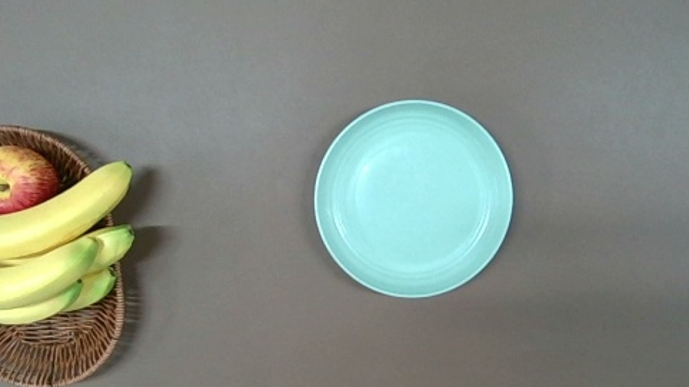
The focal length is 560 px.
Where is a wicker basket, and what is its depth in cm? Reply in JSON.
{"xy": [36, 344], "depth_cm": 61.8}
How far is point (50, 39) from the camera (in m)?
0.563
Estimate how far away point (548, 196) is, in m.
0.578
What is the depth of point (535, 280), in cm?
59.5
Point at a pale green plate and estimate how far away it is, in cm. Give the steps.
Location: (413, 196)
Edge pixels: (315, 199), (513, 199)
Apparent size = 513 - 315 = 198 px
Real size ≈ 19.9 cm
Depth = focal length · real size / apparent size = 560 · 19.9 / 198 = 56.3 cm
